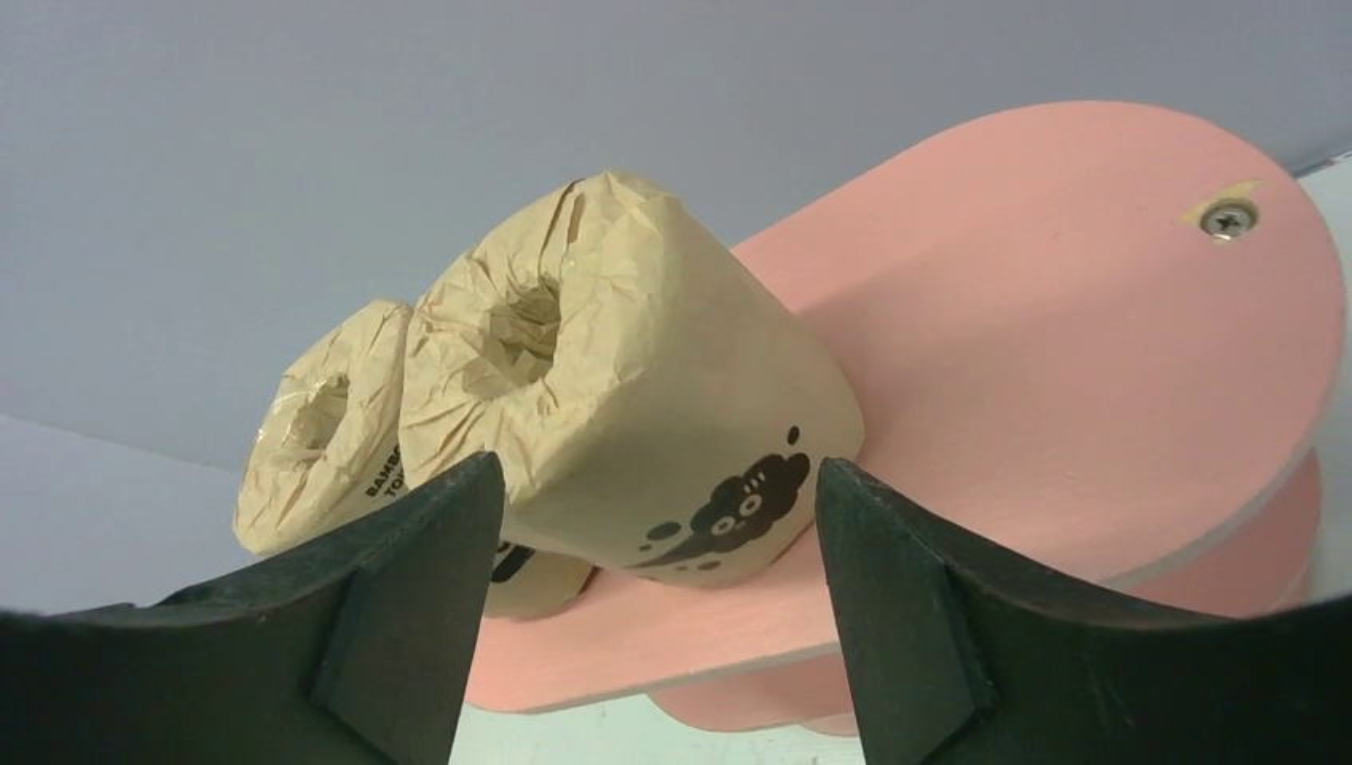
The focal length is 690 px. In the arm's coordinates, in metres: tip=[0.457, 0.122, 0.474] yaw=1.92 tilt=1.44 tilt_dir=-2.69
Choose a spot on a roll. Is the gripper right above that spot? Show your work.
Roll: pixel (613, 362)
Where the gripper would land: (862, 570)
Offset right in the image ≈ -0.008 m
Offset up in the image ≈ 0.026 m
Image right, in the arm's axes = (cos(yaw), sin(yaw)) = (cos(1.92), sin(1.92)) = (-0.342, 0.940)
Image up, in the arm's axes = (-sin(yaw), cos(yaw)) = (-0.940, -0.342)
Move = offset right · image right + offset up · image up = -0.008 · (-0.342, 0.940) + 0.026 · (-0.940, -0.342) = (-0.022, -0.016) m
Target = tip + move = (0.457, 0.122) + (-0.022, -0.016) = (0.435, 0.106) m
Distance to move = √((-0.022)² + (-0.016)²) = 0.027 m
Lined up (within 0.02 m)? 0.027 ≥ 0.02, so no
